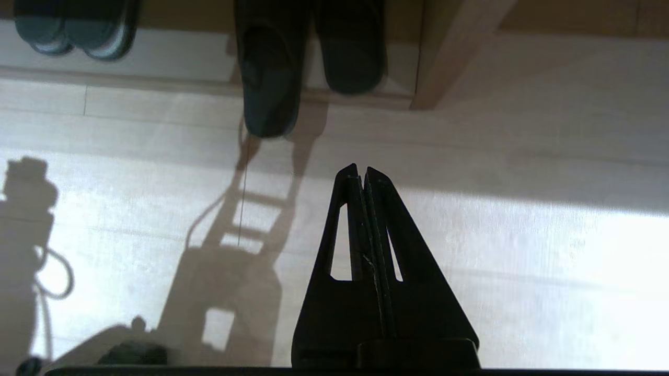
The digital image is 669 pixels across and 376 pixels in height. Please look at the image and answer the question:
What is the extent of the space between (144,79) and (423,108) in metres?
0.432

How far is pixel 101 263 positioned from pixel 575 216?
0.780 metres

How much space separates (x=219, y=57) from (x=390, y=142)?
0.285 meters

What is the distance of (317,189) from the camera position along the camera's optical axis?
1.784 feet

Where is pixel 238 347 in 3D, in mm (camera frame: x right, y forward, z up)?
(-162, 551, -259)

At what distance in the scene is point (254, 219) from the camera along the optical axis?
1.814ft

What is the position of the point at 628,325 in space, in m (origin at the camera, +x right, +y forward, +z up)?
(0.438, 0.498, -0.203)

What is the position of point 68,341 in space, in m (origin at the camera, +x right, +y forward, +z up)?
(-0.467, 0.579, -0.264)

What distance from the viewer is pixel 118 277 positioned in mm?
573

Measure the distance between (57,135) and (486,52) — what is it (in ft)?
2.438

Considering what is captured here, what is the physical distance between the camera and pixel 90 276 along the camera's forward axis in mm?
578

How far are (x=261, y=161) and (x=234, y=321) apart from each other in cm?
26.8

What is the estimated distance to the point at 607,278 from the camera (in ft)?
1.643

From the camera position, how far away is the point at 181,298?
1.842ft

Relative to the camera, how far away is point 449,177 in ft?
1.715

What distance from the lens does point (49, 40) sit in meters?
0.485

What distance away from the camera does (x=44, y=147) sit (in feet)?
1.940

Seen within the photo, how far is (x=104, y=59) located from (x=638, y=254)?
0.854 m
